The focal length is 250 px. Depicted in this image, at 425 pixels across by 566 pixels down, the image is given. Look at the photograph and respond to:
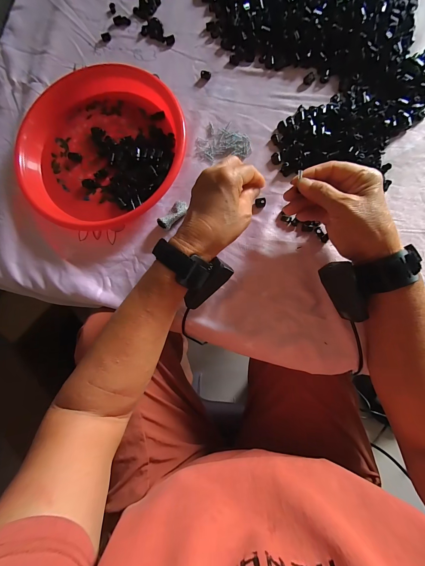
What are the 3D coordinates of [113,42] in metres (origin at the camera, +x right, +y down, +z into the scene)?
(-0.164, -0.399, 0.414)

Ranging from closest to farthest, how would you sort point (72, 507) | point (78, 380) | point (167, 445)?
point (72, 507)
point (78, 380)
point (167, 445)

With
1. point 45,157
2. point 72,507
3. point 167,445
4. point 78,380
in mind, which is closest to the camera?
point 72,507

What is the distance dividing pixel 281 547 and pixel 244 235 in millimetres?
318

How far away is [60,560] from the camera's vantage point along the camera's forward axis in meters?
0.157

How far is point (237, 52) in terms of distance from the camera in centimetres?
38.3

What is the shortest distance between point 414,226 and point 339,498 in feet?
1.066

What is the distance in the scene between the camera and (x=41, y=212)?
0.362 meters

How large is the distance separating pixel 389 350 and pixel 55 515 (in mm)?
333

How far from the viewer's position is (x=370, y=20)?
0.340 metres

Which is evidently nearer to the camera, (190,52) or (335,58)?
(335,58)

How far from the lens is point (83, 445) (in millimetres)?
225

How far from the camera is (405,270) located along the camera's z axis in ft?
0.830

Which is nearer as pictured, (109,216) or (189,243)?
(189,243)

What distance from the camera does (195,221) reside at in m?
0.266

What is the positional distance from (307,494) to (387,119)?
1.489 feet

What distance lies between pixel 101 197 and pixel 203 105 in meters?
0.210

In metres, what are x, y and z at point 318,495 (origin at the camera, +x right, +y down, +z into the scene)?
(0.097, 0.196, 0.230)

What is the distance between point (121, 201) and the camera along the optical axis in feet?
1.215

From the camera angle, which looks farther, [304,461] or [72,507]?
[304,461]

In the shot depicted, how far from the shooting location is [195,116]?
0.379 metres

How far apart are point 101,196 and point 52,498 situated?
35.3 centimetres

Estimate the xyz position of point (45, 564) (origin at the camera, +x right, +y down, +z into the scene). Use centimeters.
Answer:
(-10.2, 17.1, 15.2)
